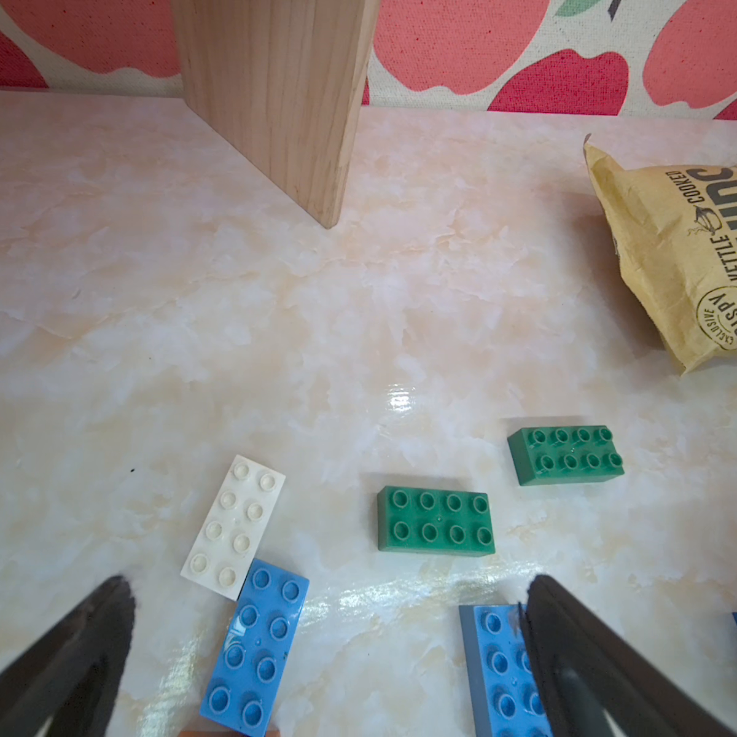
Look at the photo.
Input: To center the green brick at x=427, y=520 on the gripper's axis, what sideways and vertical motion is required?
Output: Move the gripper 5.5 cm to the right and 9.5 cm down.
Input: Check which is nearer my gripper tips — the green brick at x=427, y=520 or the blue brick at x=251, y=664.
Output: Should be the blue brick.
